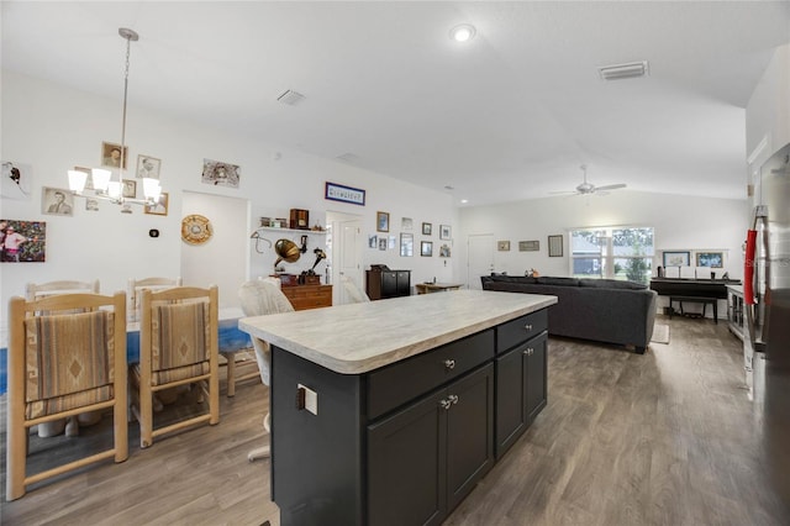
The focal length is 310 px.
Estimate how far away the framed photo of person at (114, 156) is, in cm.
350.4
